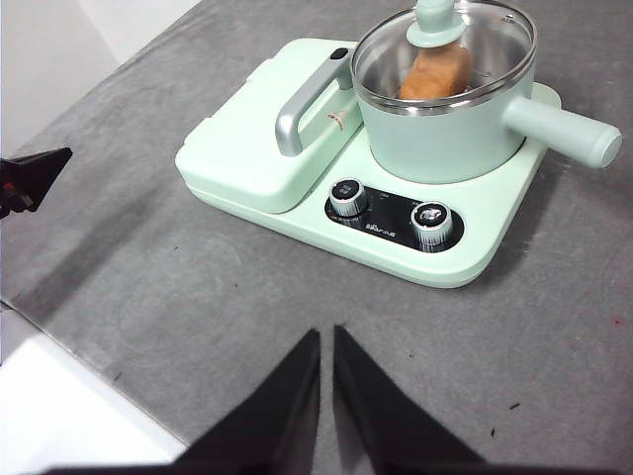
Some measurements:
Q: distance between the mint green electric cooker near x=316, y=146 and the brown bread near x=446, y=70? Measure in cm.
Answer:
13.9 cm
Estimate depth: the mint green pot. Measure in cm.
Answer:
36.9 cm
